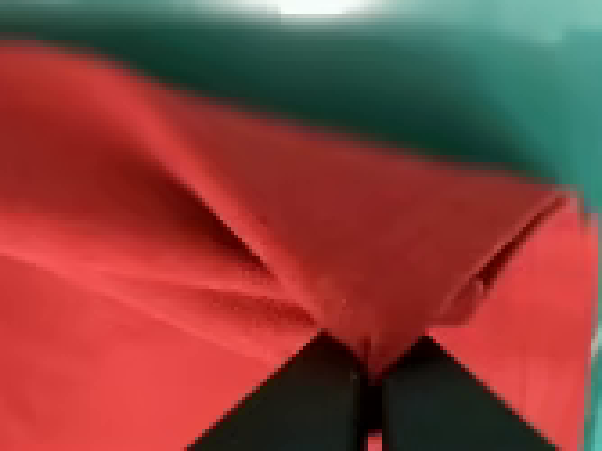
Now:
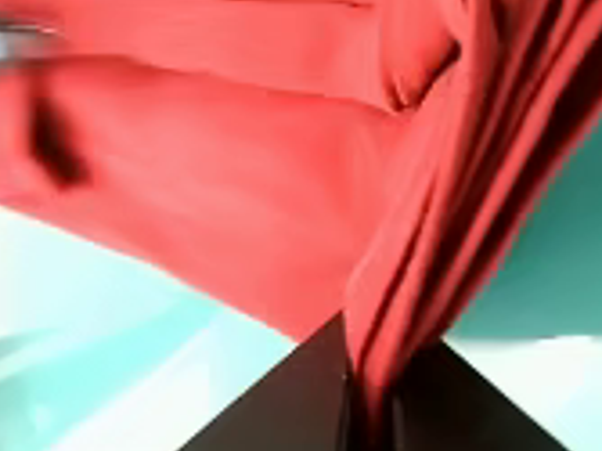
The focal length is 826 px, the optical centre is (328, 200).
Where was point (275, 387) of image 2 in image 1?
on the gripper
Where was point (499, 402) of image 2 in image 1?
on the gripper
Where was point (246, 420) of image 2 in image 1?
on the gripper
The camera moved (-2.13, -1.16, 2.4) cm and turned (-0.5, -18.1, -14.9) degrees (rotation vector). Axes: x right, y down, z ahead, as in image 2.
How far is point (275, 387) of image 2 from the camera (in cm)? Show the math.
Same point in image 1: it moves with the camera, so can't triangulate
Depth ≈ 15.0 cm
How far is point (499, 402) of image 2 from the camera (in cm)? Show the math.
Same point in image 1: it moves with the camera, so can't triangulate
Depth ≈ 14.5 cm
